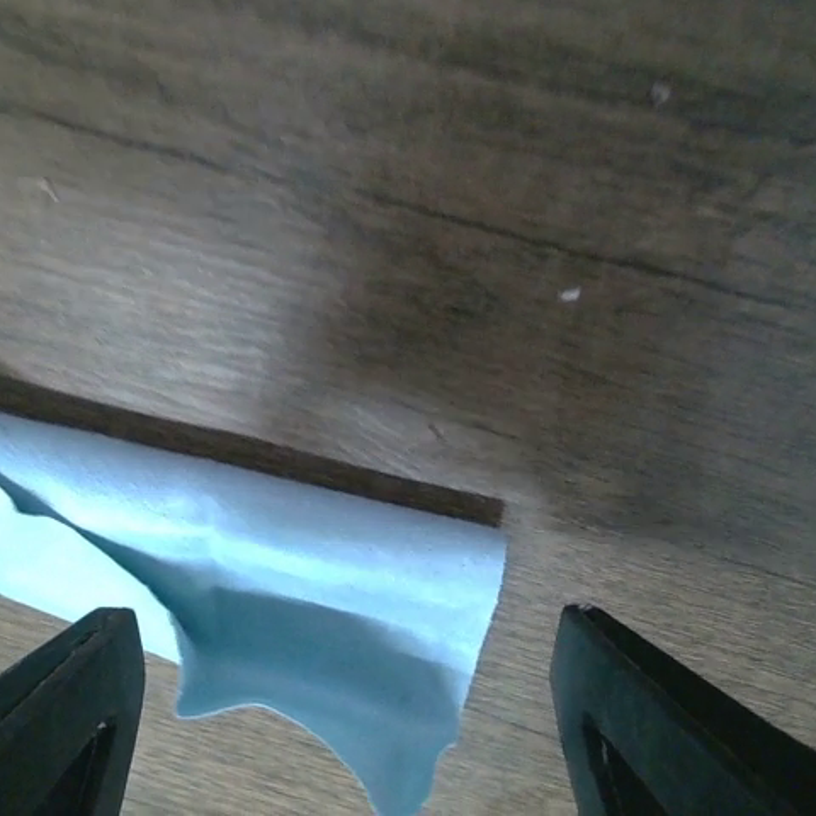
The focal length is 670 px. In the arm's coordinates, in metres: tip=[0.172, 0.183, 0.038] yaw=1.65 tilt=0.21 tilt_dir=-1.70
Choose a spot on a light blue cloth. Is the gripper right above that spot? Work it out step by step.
Light blue cloth: at (334, 611)
Going straight down, the gripper lands at: (370, 566)
Gap right in the image: about -0.008 m
Gap up in the image: about -0.015 m
Image right, in the arm's axes = (cos(yaw), sin(yaw)) = (cos(1.65), sin(1.65)) = (-0.079, 0.997)
Image up, in the arm's axes = (-sin(yaw), cos(yaw)) = (-0.997, -0.079)
Move = gap right * image right + gap up * image up = -0.008 * (-0.079, 0.997) + (-0.015) * (-0.997, -0.079) = (0.016, -0.007) m
Goal = tip + move = (0.172, 0.183) + (0.016, -0.007) = (0.188, 0.176) m
Distance to move = sqrt(0.016^2 + (-0.007)^2) = 0.017 m
Lined up (within 0.02 m)? 0.017 < 0.02, so yes
